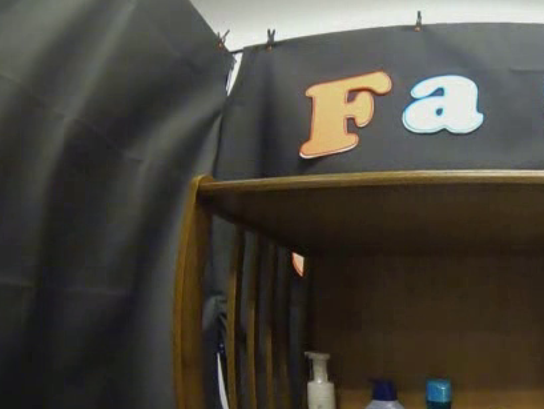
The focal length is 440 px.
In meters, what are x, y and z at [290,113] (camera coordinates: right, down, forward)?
(0.041, -0.341, 1.459)

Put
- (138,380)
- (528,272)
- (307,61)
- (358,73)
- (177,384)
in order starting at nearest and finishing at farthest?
1. (177,384)
2. (528,272)
3. (138,380)
4. (358,73)
5. (307,61)

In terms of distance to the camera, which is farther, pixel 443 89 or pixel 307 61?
pixel 307 61

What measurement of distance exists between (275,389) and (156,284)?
703 mm

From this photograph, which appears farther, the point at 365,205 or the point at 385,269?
the point at 385,269

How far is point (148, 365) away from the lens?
1101 mm

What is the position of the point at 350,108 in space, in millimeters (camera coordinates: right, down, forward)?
(227, -347, 1362)

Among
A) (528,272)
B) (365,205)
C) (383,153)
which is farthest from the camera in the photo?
(383,153)

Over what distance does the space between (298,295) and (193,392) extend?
1.089 feet

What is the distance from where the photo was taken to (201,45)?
5.198 feet

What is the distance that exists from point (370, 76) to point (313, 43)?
36.5cm

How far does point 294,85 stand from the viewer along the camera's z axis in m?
1.52

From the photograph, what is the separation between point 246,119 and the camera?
1.54m

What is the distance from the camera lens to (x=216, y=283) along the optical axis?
131.5cm

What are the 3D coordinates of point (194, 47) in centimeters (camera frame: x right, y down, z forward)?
(-36.7, -65.9, 155.1)

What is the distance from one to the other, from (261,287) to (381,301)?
230 mm

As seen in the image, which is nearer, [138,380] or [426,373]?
[426,373]

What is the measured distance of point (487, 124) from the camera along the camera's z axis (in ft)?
3.70

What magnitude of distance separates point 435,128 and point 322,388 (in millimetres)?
899

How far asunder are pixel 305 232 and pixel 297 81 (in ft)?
3.45

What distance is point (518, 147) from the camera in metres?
1.06

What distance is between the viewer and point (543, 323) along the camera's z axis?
575 mm

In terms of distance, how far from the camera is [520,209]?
1.389ft
